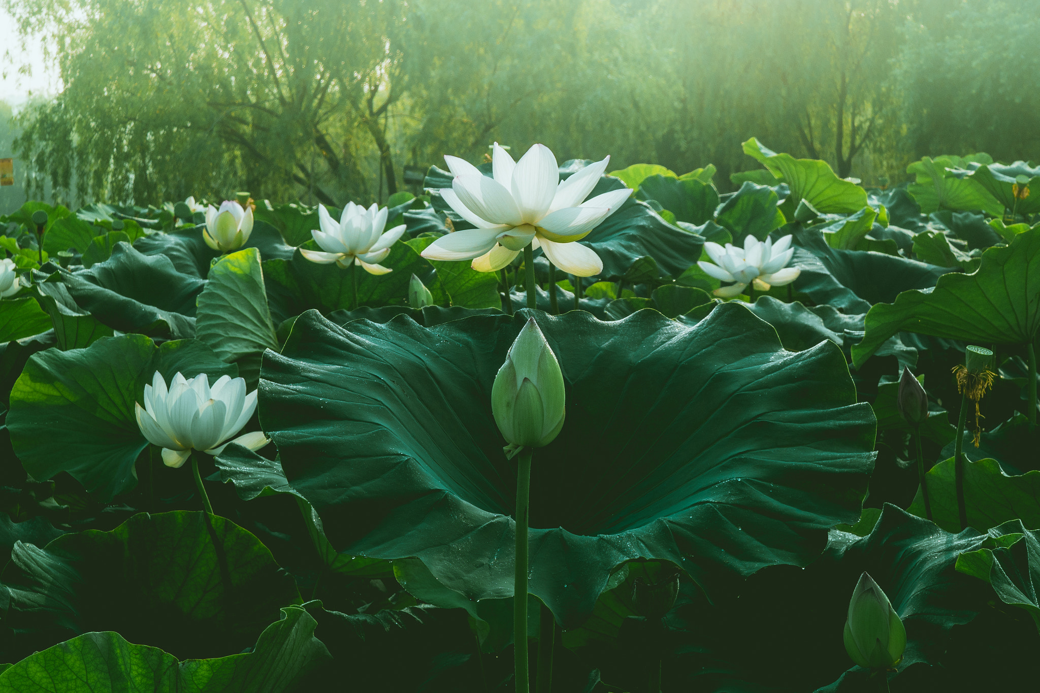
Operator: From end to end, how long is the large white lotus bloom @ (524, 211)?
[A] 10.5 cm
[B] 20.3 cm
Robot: B
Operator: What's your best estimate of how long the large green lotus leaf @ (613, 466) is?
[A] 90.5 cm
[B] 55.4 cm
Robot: B
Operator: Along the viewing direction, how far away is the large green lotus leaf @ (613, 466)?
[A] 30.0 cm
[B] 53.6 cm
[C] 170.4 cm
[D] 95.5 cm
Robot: D
